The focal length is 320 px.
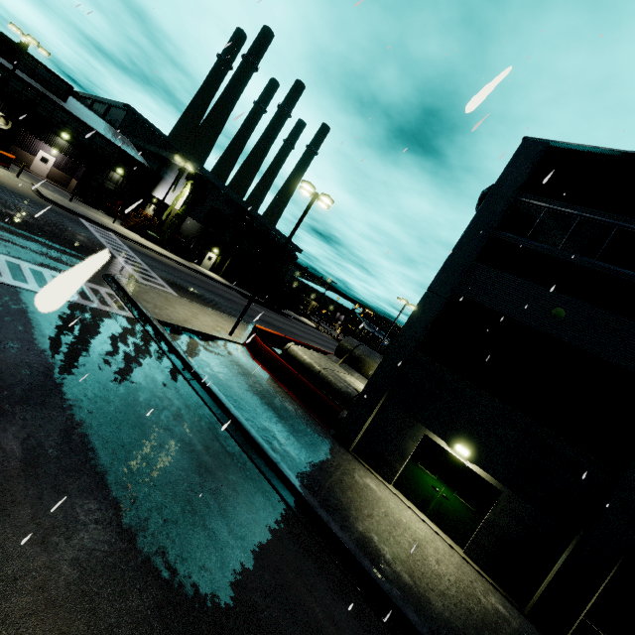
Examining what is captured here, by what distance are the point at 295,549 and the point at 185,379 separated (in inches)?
260

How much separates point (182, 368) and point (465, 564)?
38.3 ft

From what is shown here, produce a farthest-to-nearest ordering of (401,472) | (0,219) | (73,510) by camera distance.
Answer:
(0,219) → (401,472) → (73,510)

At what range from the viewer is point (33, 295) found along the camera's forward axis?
34.3 feet

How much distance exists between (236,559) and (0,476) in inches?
158

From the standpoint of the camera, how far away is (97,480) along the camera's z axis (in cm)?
568

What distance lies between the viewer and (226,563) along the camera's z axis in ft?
18.5

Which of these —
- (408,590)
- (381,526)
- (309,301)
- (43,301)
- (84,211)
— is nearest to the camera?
(43,301)

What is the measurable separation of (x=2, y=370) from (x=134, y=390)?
2.78 metres

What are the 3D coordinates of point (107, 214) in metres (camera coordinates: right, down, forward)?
(-24.93, -12.20, 37.72)

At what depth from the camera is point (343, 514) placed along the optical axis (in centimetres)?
955

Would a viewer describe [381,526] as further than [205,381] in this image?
No

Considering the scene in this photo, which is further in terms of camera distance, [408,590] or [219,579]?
[408,590]

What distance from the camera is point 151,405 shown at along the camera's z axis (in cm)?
865

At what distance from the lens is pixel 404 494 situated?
1231 cm

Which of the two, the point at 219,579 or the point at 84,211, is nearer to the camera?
the point at 219,579

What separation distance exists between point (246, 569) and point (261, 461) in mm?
3345

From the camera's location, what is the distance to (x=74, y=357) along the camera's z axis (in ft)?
28.3

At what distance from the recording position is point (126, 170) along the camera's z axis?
132ft

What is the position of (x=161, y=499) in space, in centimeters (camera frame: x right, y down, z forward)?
(-299, 349, 608)

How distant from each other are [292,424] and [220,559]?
7477mm

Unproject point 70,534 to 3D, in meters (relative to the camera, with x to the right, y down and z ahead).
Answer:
(-3.61, 3.17, 4.64)

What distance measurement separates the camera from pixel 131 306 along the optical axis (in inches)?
575
